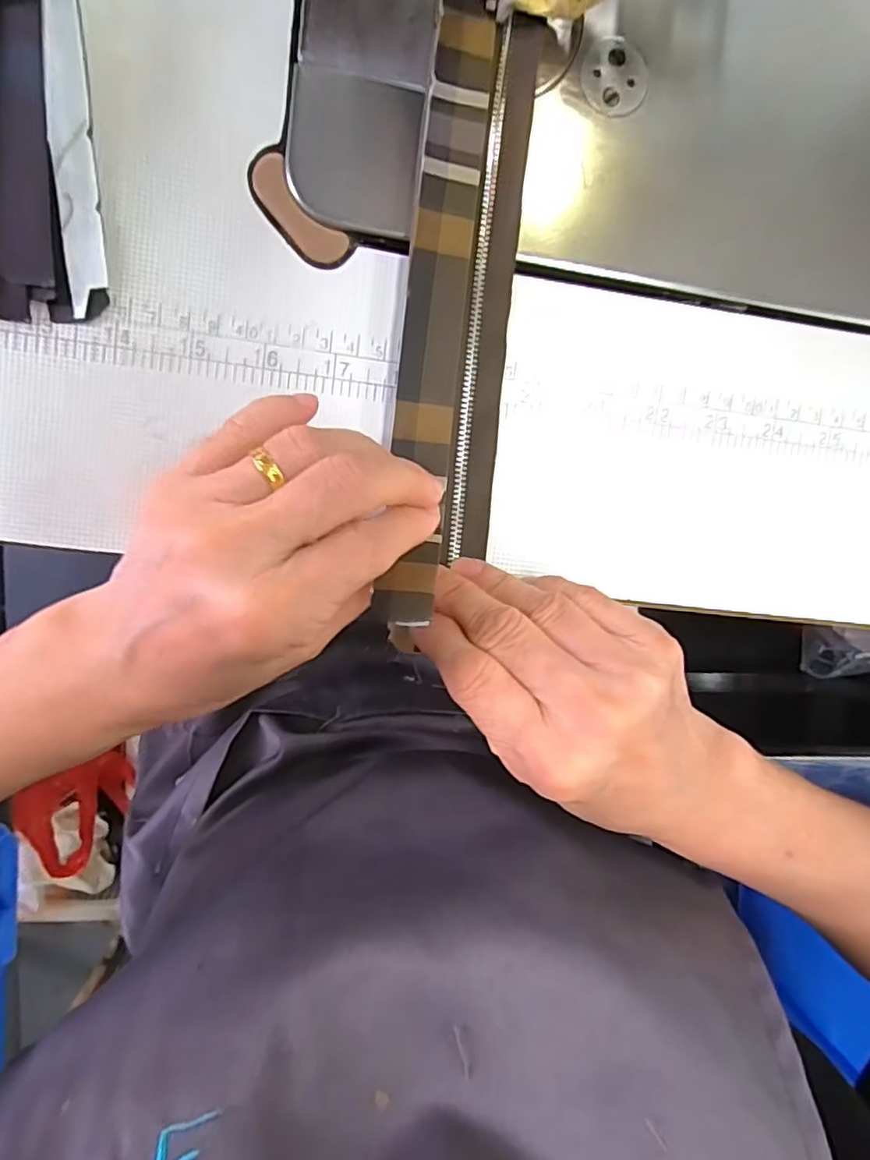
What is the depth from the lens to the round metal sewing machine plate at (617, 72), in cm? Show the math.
Edges: (613, 36), (613, 118)
Real span parallel to the image plane: about 3.1 cm
Span in the image = 118 - 36 = 82 px
Focal length: about 600 px
Depth = focal length * real span / span in the image = 600 * 3.1 / 82 = 22.7 cm
